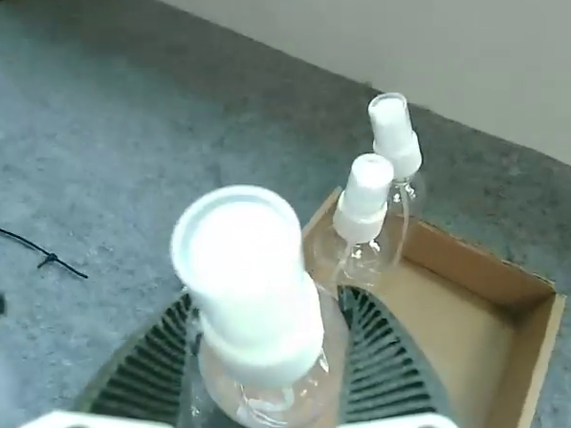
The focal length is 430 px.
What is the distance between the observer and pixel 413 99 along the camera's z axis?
1.367 feet

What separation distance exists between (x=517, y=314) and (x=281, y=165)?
0.679 ft

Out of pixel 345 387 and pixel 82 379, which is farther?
pixel 82 379

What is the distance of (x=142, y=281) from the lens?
11.75 inches

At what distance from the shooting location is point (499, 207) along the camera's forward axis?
341 mm

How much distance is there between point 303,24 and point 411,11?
0.380ft

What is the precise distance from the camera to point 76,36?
18.99 inches

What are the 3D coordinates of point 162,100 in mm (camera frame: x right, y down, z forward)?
(-119, -110, 418)

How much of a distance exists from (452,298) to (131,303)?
0.215 meters

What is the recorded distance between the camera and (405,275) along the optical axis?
0.301 metres

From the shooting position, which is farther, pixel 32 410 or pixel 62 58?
pixel 62 58

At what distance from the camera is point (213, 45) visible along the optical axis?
1.563 feet

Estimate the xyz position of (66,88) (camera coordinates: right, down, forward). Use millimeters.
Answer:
(-215, -124, 428)

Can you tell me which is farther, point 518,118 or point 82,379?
point 518,118

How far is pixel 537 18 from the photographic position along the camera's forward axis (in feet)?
1.022

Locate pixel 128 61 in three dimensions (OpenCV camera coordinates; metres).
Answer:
(-0.165, -0.160, 0.456)

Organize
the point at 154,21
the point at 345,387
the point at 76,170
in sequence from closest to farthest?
the point at 345,387, the point at 76,170, the point at 154,21

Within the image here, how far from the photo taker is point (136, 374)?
8.7cm

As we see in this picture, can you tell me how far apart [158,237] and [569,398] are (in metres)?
0.286

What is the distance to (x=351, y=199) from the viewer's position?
7.18 inches

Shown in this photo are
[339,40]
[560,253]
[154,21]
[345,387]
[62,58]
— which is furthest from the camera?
[154,21]

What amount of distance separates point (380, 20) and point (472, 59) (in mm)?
88

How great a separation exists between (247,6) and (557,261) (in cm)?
38.2
